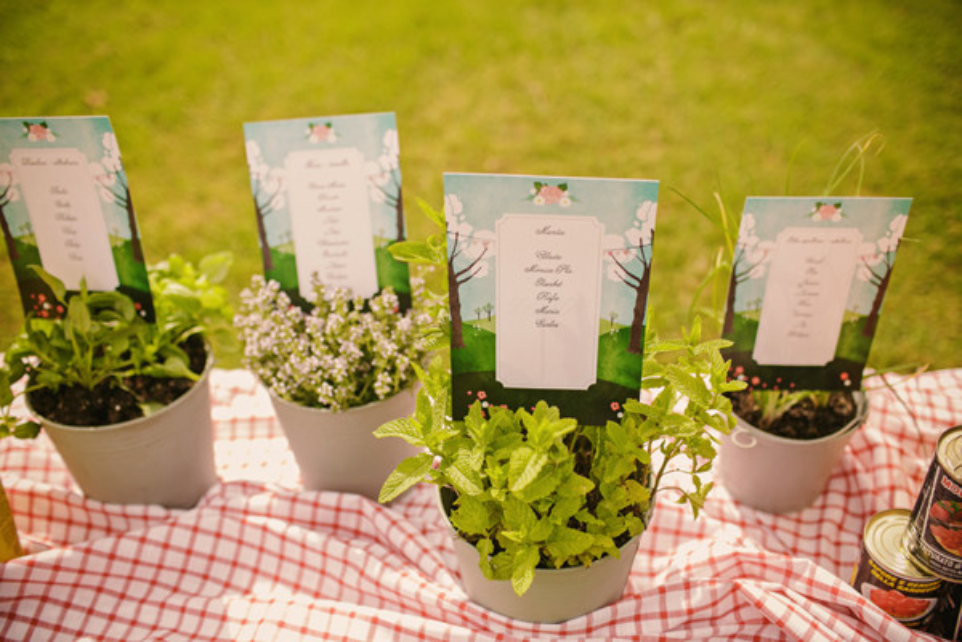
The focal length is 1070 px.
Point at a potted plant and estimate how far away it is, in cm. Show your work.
Location: (558, 471)
Edge pixels: (382, 499), (728, 429)
Apparent span = √((728 − 382)² + (499 − 429)²) = 353 px
Real span ≈ 23.0 cm
Depth = focal length × real span / apparent span = 1070 × 23.0 / 353 = 69.7 cm
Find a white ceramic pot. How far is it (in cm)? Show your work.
Location: (547, 585)
Edge pixels: (462, 585), (624, 586)
Apparent span = √((624 − 462)² + (586 − 585)²) = 162 px
Real span ≈ 11.2 cm
Depth = focal length × real span / apparent span = 1070 × 11.2 / 162 = 74.0 cm
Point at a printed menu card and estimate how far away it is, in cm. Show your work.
Location: (547, 289)
Edge pixels: (547, 177), (563, 414)
Apparent span = √((563 − 547)² + (414 − 177)²) = 238 px
Real span ≈ 15.5 cm
Depth = focal length × real span / apparent span = 1070 × 15.5 / 238 = 69.7 cm
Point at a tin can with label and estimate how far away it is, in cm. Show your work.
Location: (895, 572)
Edge pixels: (871, 519), (921, 628)
Apparent span = √((921 − 871)² + (628 − 519)²) = 120 px
Real span ≈ 8.0 cm
Depth = focal length × real span / apparent span = 1070 × 8.0 / 120 = 71.3 cm
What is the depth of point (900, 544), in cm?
71.8
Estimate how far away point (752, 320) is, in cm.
80.7
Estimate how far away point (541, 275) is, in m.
0.692
